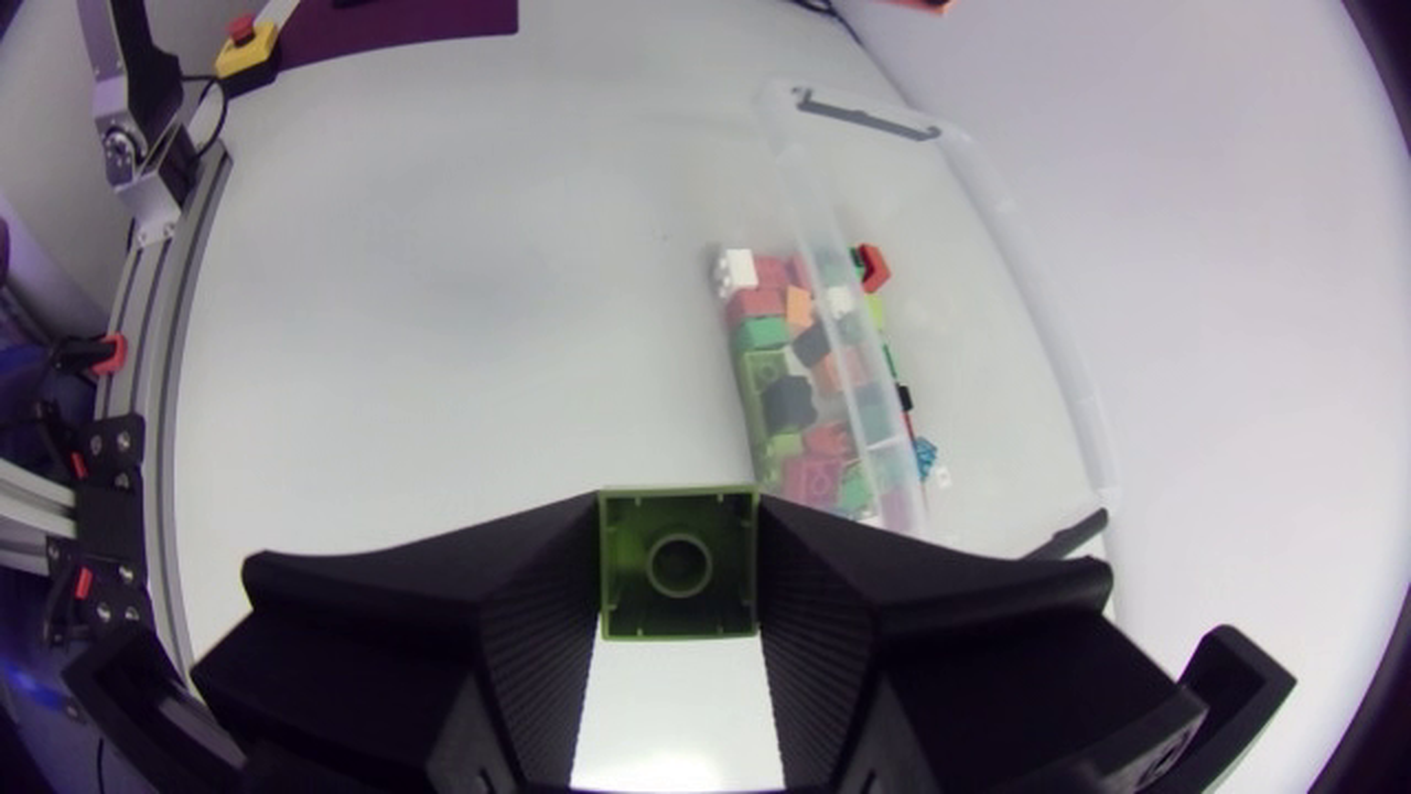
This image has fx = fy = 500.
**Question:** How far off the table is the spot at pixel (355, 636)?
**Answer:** 26.0 cm

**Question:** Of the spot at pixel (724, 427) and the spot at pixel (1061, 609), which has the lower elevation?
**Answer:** The spot at pixel (724, 427)

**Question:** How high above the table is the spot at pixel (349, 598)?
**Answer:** 26.2 cm

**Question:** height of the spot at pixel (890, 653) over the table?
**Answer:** 27.4 cm

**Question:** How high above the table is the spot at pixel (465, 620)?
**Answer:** 26.5 cm

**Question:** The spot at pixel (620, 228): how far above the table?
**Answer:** 0.0 cm

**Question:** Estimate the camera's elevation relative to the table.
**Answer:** 31.6 cm

